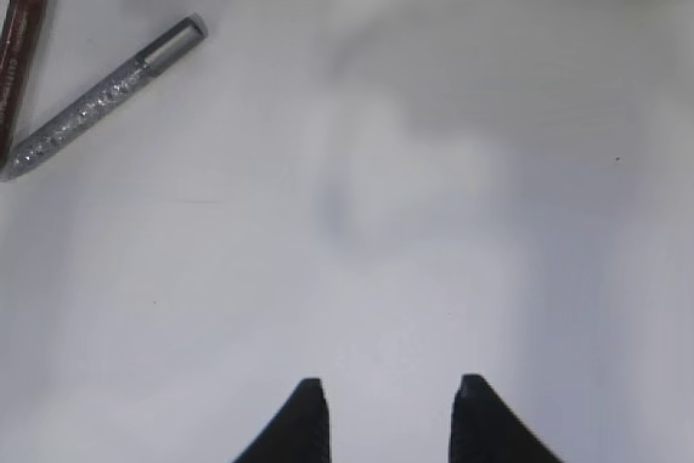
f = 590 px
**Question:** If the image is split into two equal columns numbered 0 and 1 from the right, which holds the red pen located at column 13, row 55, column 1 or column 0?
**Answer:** Column 1.

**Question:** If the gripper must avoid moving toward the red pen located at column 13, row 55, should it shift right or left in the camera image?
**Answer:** Right.

